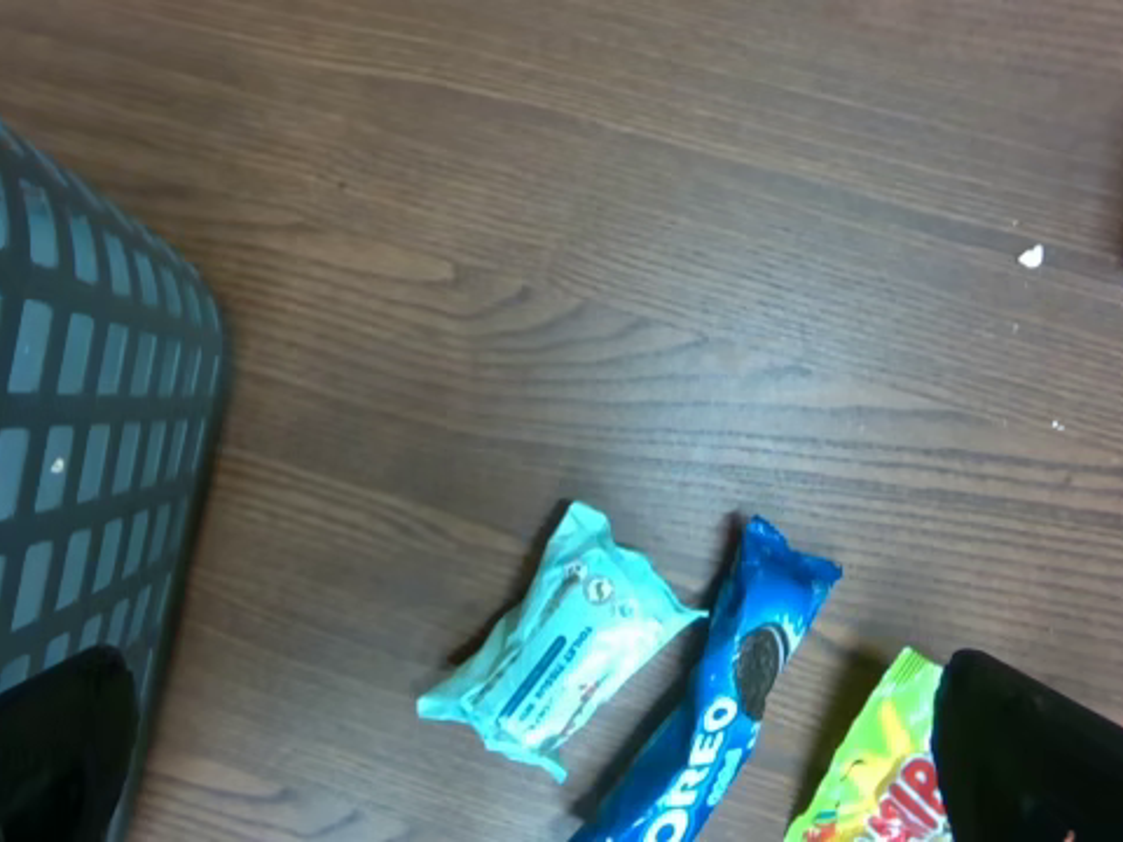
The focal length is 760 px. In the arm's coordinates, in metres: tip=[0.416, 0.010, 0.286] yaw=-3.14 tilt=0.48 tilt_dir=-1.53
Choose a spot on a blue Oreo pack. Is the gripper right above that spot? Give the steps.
Blue Oreo pack: pixel (665, 798)
Going straight down, the gripper lands at: (532, 502)
Offset right in the image ~ 0.062 m
Offset up in the image ~ -0.130 m
Image right, in the arm's axes = (cos(yaw), sin(yaw)) = (cos(-3.14), sin(-3.14)) = (-1.000, -0.002)
Image up, in the arm's axes = (-sin(yaw), cos(yaw)) = (0.002, -1.000)
Move = offset right * image right + offset up * image up = 0.062 * (-1.000, -0.002) + (-0.130) * (0.002, -1.000) = (-0.062, 0.130) m
New position = tip + move = (0.416, 0.010) + (-0.062, 0.130) = (0.354, 0.140) m
Distance to move = sqrt((-0.062)**2 + 0.130**2) = 0.144 m
Lined up (within 0.02 m)? 0.144 >= 0.02, so no
